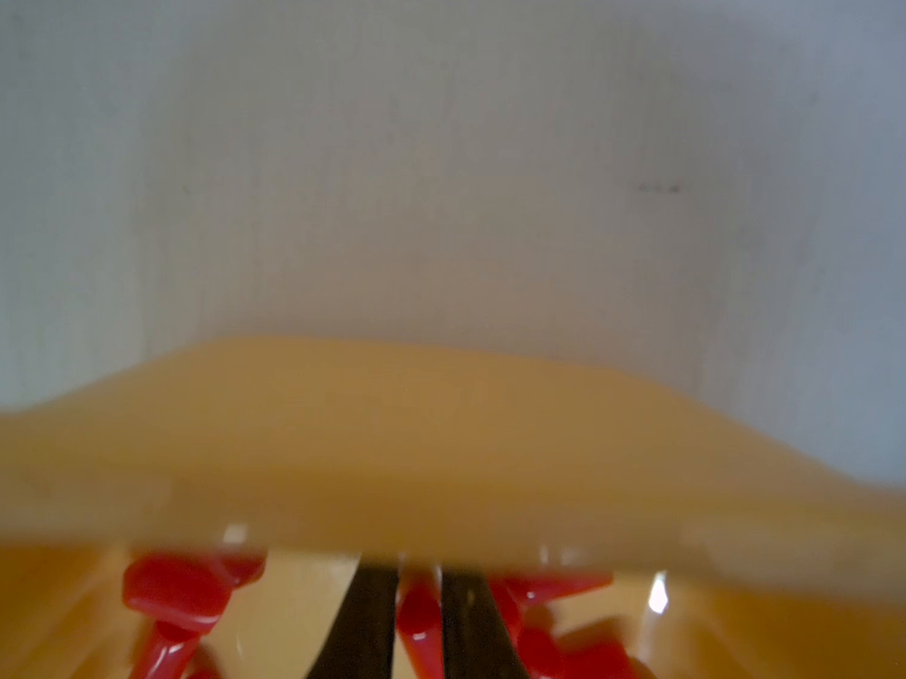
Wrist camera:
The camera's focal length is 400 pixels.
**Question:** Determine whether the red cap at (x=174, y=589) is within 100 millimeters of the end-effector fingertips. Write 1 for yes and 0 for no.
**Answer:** 1

